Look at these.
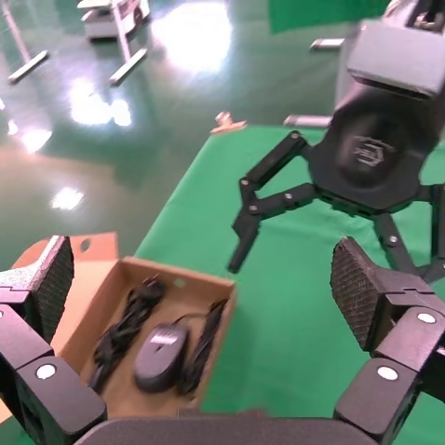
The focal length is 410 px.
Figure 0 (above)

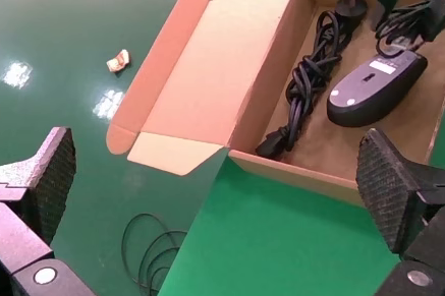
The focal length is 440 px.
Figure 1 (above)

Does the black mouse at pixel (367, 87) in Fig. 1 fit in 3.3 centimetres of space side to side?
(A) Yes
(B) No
B
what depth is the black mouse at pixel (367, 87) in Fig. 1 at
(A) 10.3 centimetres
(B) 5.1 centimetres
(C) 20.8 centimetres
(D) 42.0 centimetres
D
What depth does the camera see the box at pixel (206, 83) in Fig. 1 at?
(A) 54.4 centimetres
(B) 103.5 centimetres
A
